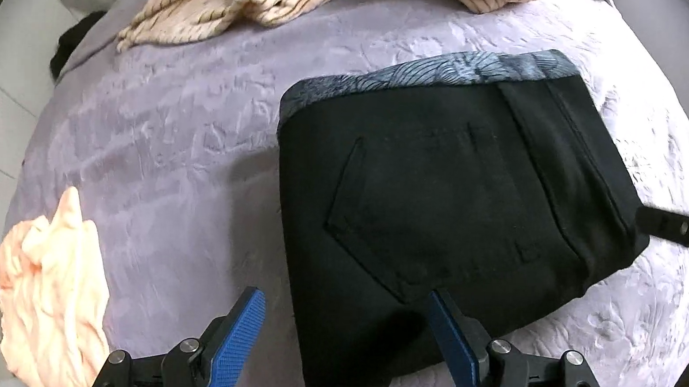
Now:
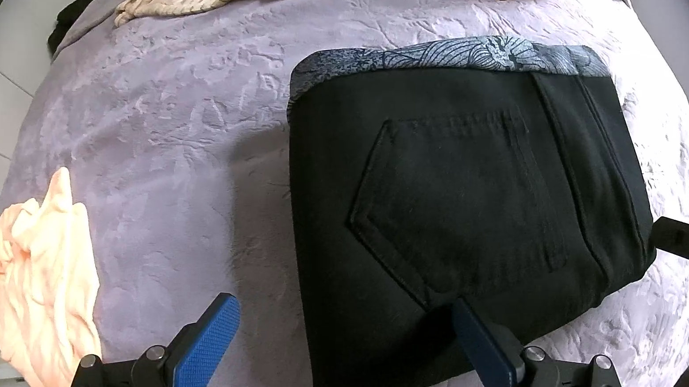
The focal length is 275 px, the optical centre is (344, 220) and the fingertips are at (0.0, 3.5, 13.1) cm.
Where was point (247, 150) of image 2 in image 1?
[244, 170]
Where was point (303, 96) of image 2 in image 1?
[288, 121]
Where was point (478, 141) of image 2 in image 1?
[445, 150]
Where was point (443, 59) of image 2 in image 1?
[411, 79]
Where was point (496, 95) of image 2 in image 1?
[462, 107]
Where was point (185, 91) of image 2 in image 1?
[186, 117]
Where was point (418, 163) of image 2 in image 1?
[388, 173]
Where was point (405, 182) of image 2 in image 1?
[376, 190]
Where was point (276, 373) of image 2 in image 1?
[272, 374]
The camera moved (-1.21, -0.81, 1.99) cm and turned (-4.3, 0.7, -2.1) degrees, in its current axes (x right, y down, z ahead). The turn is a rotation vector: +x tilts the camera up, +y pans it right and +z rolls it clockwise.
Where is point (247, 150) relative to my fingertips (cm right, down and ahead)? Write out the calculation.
Same point in image 1: (244, 170)
Lens distortion: small
Without the rotation = (244, 170) rotated by (4.3, -0.7, 2.1) degrees = (241, 144)
Parallax in x = 241 − 247 = -6 px, too small to triangulate
Estimated depth ≈ 20.9 cm
Right of the camera ≈ -7.9 cm
Down from the camera ≈ -5.7 cm
Offset = (right, down, depth) − fingertips = (-7.9, -5.7, 20.9) − (0.0, 3.5, 13.1) = (-7.9, -9.2, 7.8) cm
Is that point where the fingertips would close? no
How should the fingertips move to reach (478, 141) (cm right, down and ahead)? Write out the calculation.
Same point in image 1: (445, 150)
Lens distortion: too large to triangulate
Estimated depth ≈ 14.0 cm
Right of the camera ≈ 7.7 cm
Down from the camera ≈ -4.5 cm
Offset = (right, down, depth) − fingertips = (7.7, -4.5, 14.0) − (0.0, 3.5, 13.1) = (7.7, -8.0, 0.9) cm
Is that point where the fingertips would close? no
